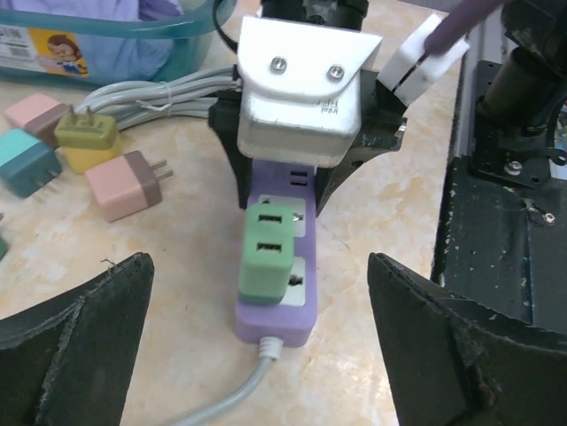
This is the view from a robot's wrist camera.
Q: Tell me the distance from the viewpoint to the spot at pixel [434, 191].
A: 13.5 inches
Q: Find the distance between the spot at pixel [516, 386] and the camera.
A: 2.6 inches
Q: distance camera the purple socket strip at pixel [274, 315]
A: 8.7 inches
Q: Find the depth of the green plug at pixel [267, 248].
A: 7.8 inches
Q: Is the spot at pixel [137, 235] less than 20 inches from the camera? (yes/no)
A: yes
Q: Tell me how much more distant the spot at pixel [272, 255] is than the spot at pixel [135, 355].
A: 2.6 inches
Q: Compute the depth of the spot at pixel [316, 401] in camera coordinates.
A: 8.9 inches
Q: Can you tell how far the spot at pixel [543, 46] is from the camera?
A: 12.2 inches
